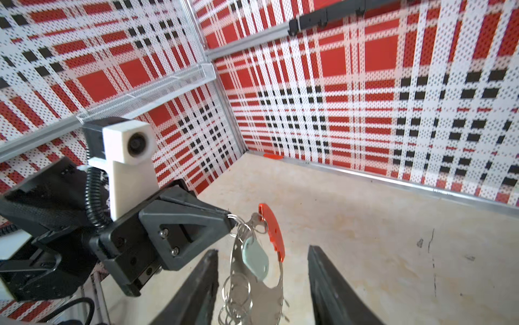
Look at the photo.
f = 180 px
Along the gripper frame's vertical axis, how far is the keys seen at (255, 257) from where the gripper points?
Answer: down: 5.8 centimetres
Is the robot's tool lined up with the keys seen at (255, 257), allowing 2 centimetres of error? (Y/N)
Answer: N
